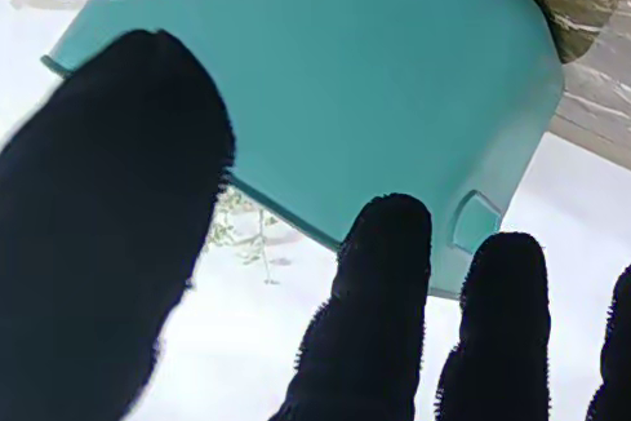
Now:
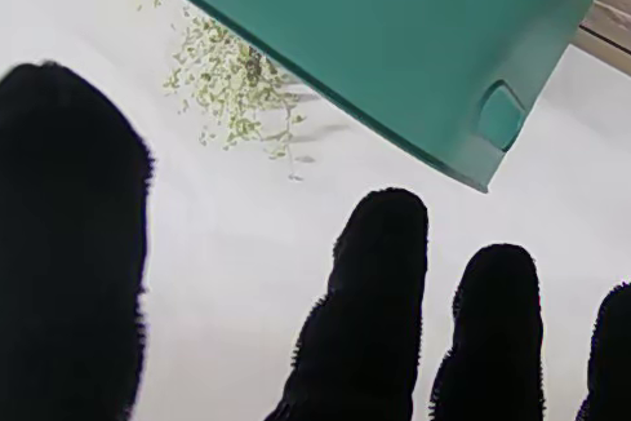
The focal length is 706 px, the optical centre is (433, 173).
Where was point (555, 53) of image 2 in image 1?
[528, 151]
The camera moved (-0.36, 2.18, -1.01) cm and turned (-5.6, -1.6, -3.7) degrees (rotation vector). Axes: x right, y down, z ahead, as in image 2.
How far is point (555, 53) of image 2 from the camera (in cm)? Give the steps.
In image 1: (528, 151)
Lens distortion: small
Corrected for the turn = (528, 151) rotated by (5.6, 1.6, 3.7) degrees = (552, 88)
Shift in y = 88 − 53 = 35 px
Pixels from centre = 88 − 173 = -85 px
Depth = (focal length × move down − pixels from centre × move ahead) ÷ shift = (706 × 2.18 − (-85) × (-1.01)) ÷ 35 = (1539.08 − 85.85) ÷ 35 = 1453.23 ÷ 35 = 41.5 cm
